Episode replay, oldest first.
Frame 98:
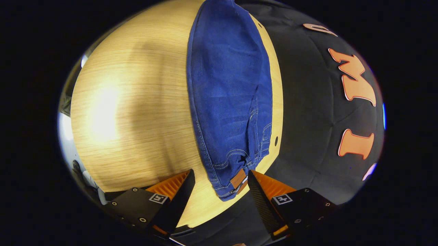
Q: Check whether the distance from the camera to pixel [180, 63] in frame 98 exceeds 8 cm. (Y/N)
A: Y
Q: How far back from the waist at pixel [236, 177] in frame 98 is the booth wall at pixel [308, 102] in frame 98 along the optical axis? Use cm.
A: 26.3 cm
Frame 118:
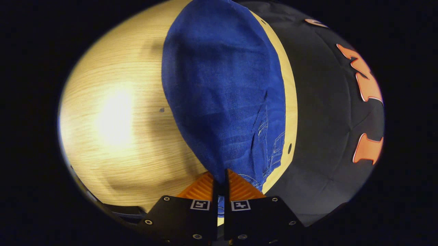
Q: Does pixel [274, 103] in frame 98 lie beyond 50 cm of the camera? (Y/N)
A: N
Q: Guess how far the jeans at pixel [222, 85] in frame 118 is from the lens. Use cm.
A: 11.9 cm
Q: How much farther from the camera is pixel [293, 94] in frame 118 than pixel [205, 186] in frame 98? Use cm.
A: 25.9 cm
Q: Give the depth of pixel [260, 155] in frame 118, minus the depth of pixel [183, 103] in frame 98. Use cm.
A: 6.3 cm
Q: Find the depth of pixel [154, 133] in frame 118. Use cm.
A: 8.4 cm
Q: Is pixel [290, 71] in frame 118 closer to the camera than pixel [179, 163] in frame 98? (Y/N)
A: N
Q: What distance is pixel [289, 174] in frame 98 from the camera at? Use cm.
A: 55.1 cm
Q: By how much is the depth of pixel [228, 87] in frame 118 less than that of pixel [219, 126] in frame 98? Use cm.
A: 3.1 cm
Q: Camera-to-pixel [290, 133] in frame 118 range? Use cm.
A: 39.8 cm
